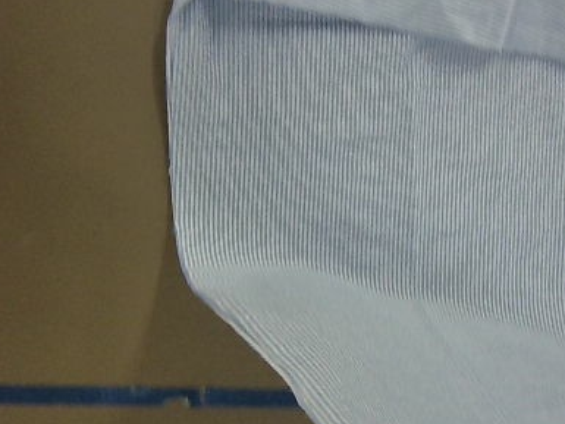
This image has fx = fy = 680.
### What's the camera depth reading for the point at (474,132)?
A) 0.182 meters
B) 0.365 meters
B) 0.365 meters

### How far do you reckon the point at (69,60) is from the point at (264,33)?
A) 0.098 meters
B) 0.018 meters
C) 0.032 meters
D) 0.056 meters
A) 0.098 meters

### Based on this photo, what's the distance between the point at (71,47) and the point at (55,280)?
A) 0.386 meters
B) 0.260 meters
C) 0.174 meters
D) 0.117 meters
D) 0.117 meters

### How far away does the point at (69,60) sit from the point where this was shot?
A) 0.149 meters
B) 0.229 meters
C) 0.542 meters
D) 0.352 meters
D) 0.352 meters

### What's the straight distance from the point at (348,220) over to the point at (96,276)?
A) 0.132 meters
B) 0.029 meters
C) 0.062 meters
A) 0.132 meters

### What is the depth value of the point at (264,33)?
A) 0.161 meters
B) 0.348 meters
B) 0.348 meters

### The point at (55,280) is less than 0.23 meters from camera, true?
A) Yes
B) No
B) No

